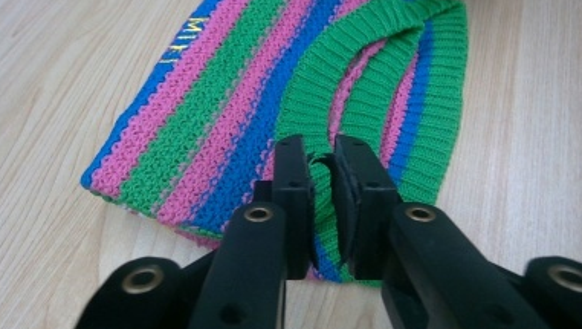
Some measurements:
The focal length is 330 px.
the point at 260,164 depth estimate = 13.7 cm.
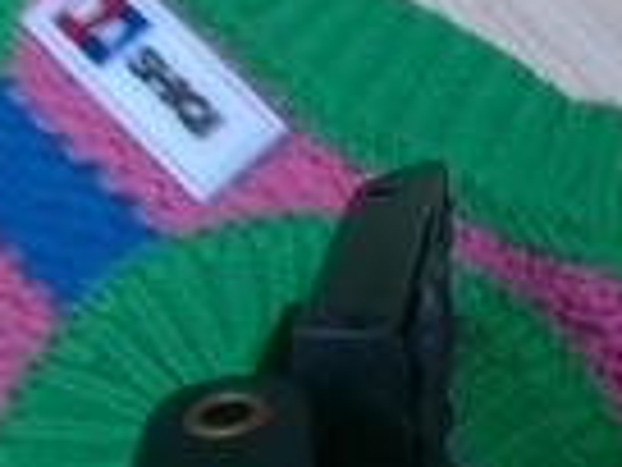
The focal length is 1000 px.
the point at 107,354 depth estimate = 10.3 cm.
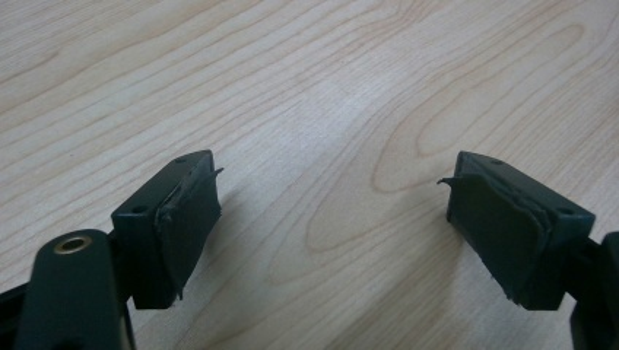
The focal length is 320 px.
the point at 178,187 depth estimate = 7.3 cm.
